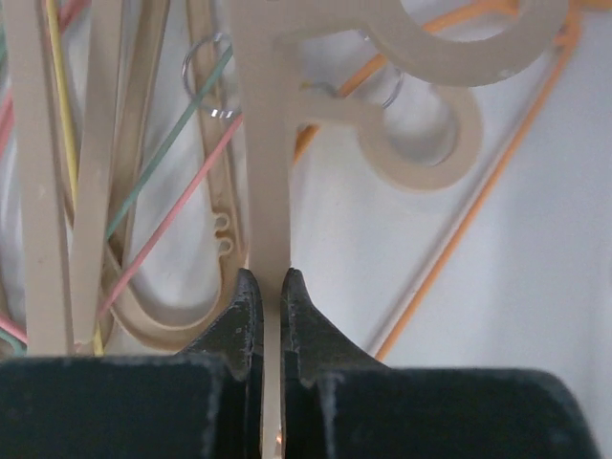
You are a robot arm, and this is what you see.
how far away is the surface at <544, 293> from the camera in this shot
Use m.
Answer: 0.273m.
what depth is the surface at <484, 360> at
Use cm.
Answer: 26.5cm.
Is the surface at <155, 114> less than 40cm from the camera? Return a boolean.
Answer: True
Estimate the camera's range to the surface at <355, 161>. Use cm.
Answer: 26.4cm.
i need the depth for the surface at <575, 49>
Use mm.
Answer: 287mm.
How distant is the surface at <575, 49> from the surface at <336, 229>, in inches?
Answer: 8.0in.
